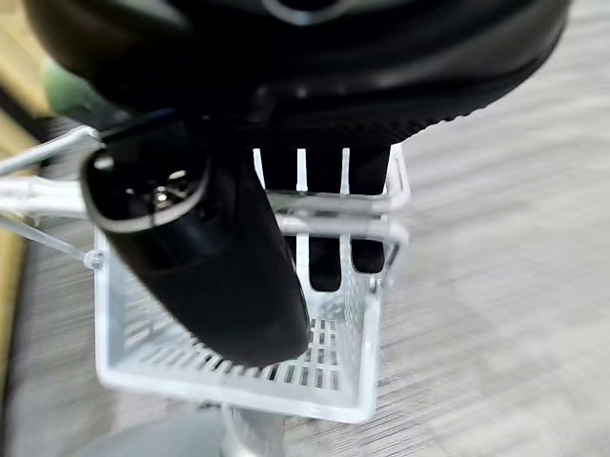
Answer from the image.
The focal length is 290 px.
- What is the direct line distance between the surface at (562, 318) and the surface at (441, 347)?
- 0.264m
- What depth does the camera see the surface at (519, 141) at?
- 0.811m
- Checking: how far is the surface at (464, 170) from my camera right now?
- 0.787m
